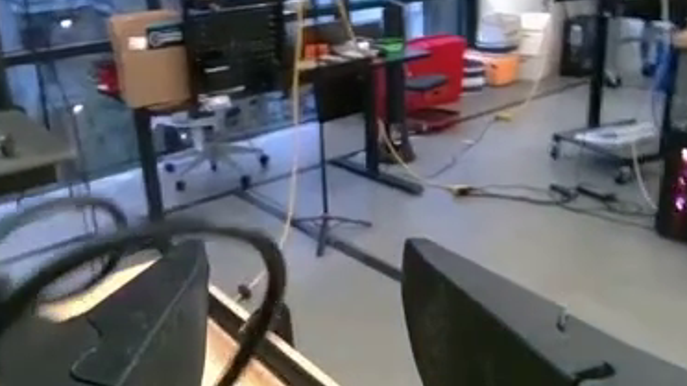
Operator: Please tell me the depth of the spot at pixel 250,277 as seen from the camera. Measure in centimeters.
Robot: 256.3 cm
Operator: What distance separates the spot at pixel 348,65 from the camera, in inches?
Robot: 116.0 in
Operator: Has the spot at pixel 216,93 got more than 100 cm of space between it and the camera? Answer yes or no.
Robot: yes
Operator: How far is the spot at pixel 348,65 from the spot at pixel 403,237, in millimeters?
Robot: 874 mm
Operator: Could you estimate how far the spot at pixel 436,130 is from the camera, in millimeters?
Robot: 4463 mm
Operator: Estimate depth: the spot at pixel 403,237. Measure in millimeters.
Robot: 2929 mm
